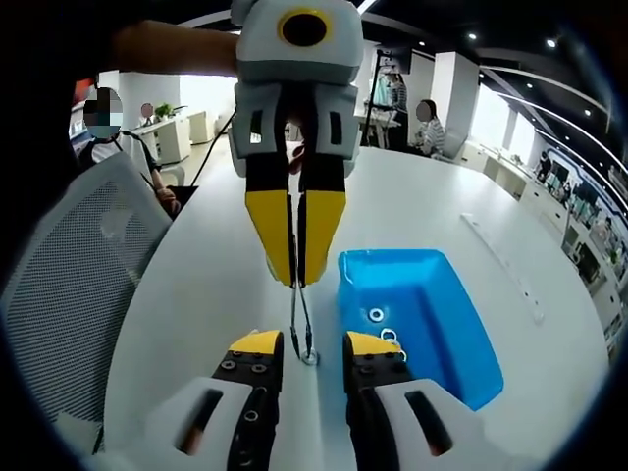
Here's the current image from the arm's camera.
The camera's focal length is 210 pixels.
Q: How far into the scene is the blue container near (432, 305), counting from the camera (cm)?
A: About 19.8 centimetres from the camera.
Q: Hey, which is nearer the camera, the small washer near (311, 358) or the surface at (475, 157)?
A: Looks like the small washer near (311, 358).
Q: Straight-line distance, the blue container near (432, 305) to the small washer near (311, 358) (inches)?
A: Around 5.6 inches.
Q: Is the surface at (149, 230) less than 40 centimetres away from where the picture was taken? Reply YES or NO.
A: YES
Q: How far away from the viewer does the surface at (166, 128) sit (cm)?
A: About 217.7 centimetres.
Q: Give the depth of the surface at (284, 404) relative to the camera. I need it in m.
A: I'd estimate 0.124 metres.
